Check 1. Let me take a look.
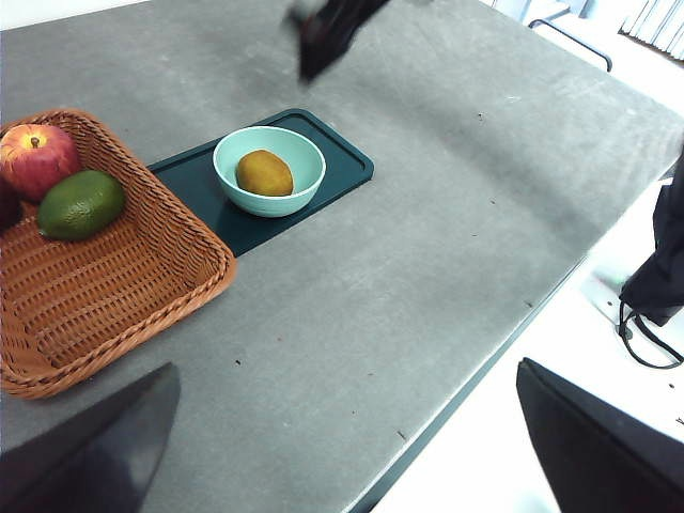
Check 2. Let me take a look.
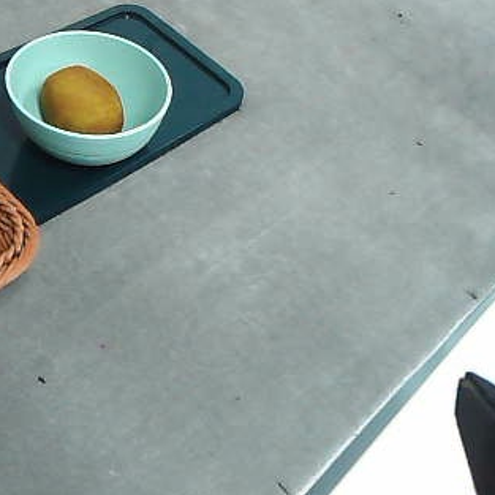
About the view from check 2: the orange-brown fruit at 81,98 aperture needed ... 6 centimetres
